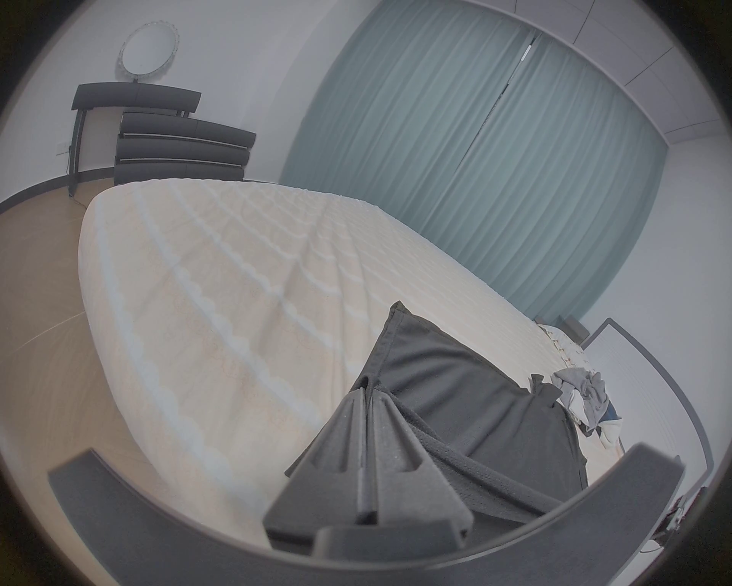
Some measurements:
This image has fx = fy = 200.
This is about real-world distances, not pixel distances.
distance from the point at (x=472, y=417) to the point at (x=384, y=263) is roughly 378 millimetres
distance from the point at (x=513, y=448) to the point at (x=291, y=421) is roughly 292 millimetres
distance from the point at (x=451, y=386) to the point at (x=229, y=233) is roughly 397 millimetres
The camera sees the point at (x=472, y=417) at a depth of 208 millimetres.
